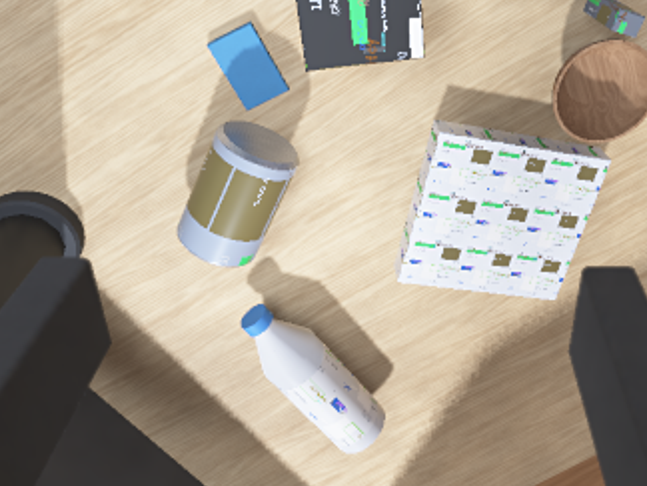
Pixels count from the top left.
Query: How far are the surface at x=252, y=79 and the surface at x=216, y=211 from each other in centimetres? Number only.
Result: 11.5
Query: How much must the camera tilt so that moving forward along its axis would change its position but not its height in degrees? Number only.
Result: 57
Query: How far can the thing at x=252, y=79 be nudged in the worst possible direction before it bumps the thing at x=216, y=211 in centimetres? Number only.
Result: 1.0
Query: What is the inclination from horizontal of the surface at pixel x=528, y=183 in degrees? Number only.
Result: 0
